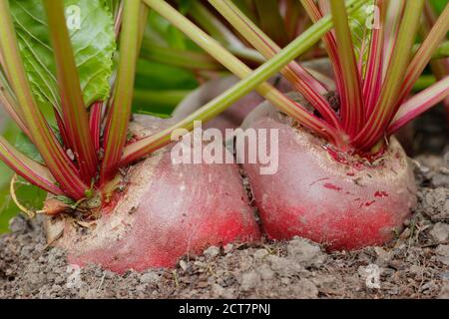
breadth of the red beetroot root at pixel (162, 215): 0.085 m.
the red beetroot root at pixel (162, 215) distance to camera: 0.401 m.
